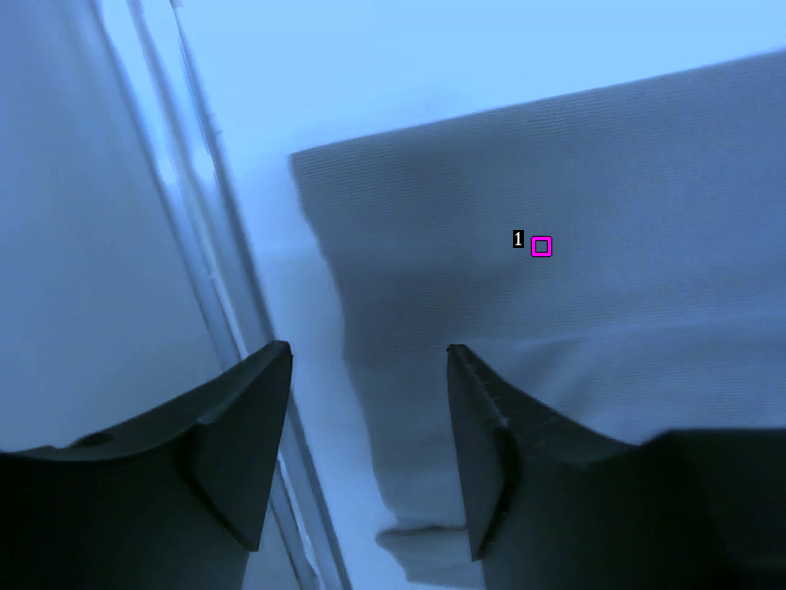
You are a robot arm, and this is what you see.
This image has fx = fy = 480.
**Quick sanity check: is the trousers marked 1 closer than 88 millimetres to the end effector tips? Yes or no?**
yes

